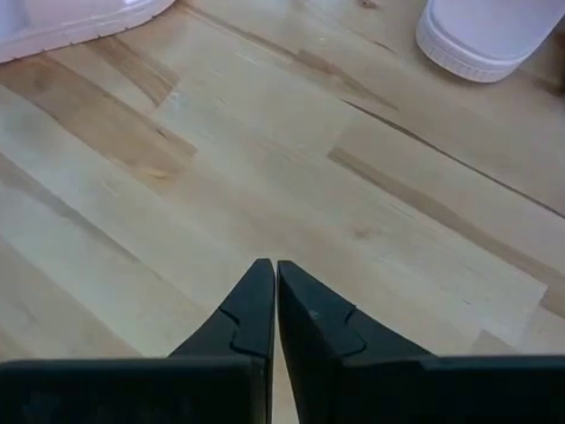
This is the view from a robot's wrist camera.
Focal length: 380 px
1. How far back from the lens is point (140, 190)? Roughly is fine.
267 mm.
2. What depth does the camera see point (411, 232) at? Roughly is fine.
255 mm.
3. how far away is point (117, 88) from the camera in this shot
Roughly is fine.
291 mm.
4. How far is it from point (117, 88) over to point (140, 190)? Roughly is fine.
90 mm.
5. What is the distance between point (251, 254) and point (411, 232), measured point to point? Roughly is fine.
105 mm.
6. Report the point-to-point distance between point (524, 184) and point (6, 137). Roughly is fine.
378 mm.
